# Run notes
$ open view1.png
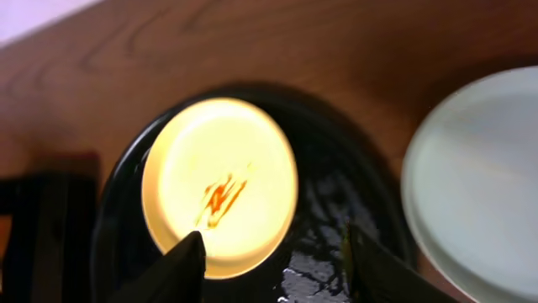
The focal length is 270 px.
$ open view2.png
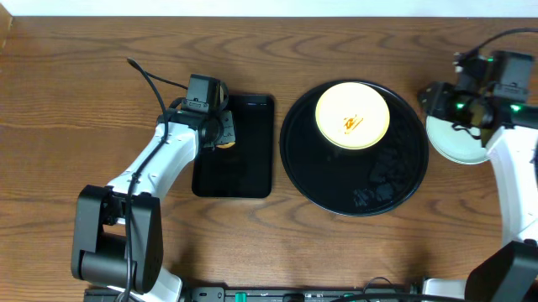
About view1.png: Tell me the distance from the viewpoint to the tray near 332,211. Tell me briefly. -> Looking through the camera, the tray near 332,211 is about 10.3 inches away.
